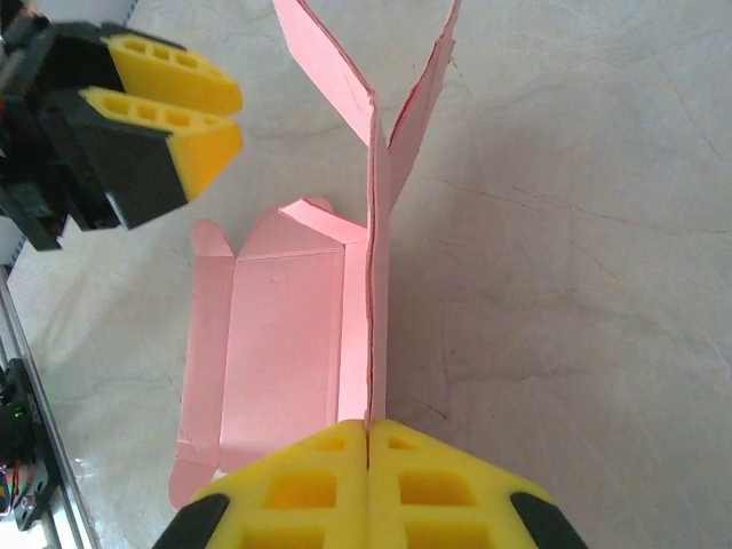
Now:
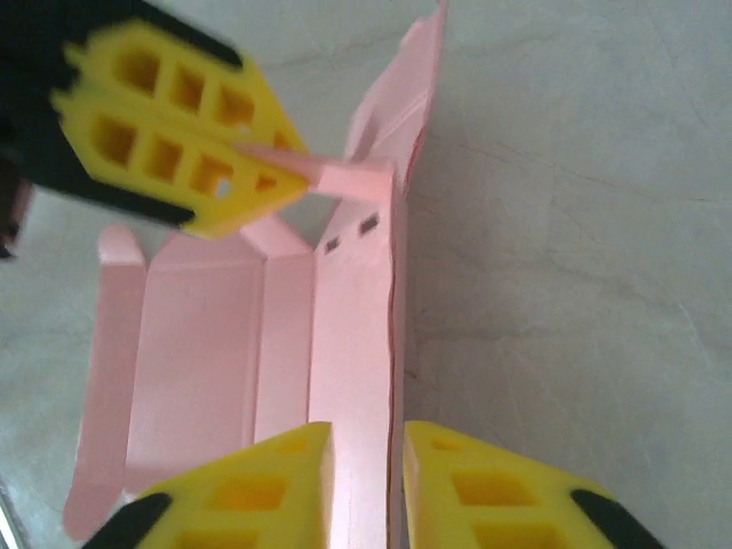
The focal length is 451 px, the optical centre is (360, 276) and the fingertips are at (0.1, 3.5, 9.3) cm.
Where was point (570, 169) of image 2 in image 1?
[586, 209]
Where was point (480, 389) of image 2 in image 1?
[510, 430]
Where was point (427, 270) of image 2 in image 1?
[454, 313]
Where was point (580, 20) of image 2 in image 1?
[586, 67]
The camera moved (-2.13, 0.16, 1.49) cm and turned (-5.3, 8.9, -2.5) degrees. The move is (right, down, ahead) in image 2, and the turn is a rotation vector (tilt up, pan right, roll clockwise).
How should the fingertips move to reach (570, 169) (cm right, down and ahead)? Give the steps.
In image 1: (586, 209)
Lens distortion: small
Without the rotation = (586, 209) rotated by (5.3, -8.9, 2.5) degrees = (510, 179)
Disparity in x = 510 - 570 = -60 px
Pixels from centre = 510 - 360 = 150 px
Depth = (focal length * move right - pixels from centre * move ahead) / disparity = (451 * (-2.13) - 150 * 1.49) / (-60) = (-960.63 - 223.5) / (-60) = -1184.13 / (-60) = 19.7 cm
Right of the camera = (x - centre x) * depth / focal length = (570 - 360) * 19.7 / 451 = 9.2 cm
Down from the camera = (y - centre y) * depth / focal length = (169 - 276) * 19.7 / 451 = -4.7 cm
Offset = (right, down, depth) - fingertips = (9.2, -4.7, 19.7) - (0.1, 3.5, 9.3) = (9.1, -8.2, 10.4) cm
Between the fingers? no
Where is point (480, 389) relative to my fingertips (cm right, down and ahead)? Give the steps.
In image 1: (510, 430)
Lens distortion: small
Without the rotation = (510, 430) rotated by (5.3, -8.9, 2.5) degrees = (427, 384)
Disparity in x = 427 - 480 = -53 px
Pixels from centre = 427 - 360 = 67 px
Depth = (focal length * move right - pixels from centre * move ahead) / disparity = (451 * (-2.13) - 67 * 1.49) / (-53) = (-960.63 - 99.83) / (-53) = -1060.46 / (-53) = 20.0 cm
Right of the camera = (x - centre x) * depth / focal length = (480 - 360) * 20.0 / 451 = 5.3 cm
Down from the camera = (y - centre y) * depth / focal length = (389 - 276) * 20.0 / 451 = 5.0 cm
Offset = (right, down, depth) - fingertips = (5.3, 5.0, 20.0) - (0.1, 3.5, 9.3) = (5.2, 1.5, 10.7) cm
Between the fingers? no
